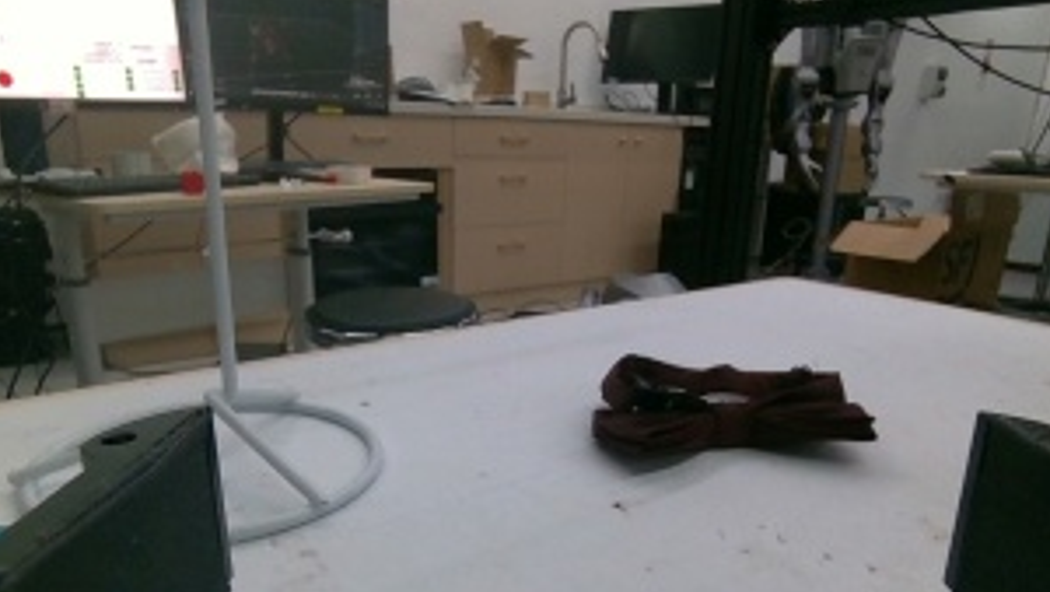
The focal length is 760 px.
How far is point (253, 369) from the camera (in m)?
0.439
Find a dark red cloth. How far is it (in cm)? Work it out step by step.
Pixel: (677, 408)
Edge pixels: (608, 402), (870, 423)
Apparent span = √((870 − 608)² + (423 − 402)²) = 263 px
Actual span ≈ 11.5 cm
Distance = focal length × actual span / apparent span = 760 × 11.5 / 263 = 33.2 cm
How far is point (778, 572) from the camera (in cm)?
25.0
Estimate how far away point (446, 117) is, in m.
2.731
